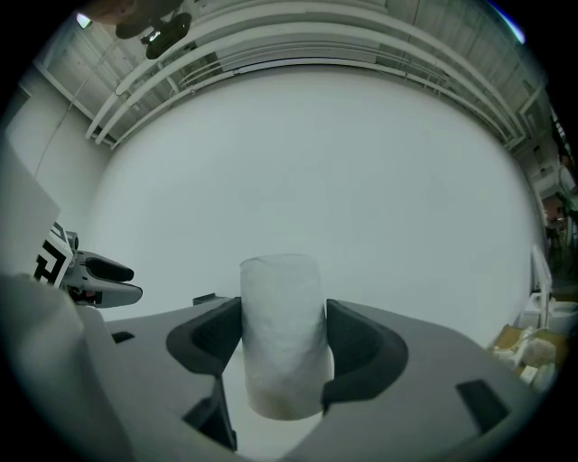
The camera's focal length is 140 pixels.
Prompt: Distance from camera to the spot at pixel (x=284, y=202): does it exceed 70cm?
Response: No.

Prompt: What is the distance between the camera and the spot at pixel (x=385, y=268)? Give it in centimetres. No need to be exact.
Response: Depth: 30cm.

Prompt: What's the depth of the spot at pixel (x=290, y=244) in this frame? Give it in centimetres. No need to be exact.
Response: About 34cm.

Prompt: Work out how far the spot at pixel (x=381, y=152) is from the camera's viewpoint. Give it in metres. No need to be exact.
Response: Roughly 0.40m from the viewpoint.

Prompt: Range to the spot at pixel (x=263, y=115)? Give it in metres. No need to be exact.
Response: Roughly 0.50m from the viewpoint.

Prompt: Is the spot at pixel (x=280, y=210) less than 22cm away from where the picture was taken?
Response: No.

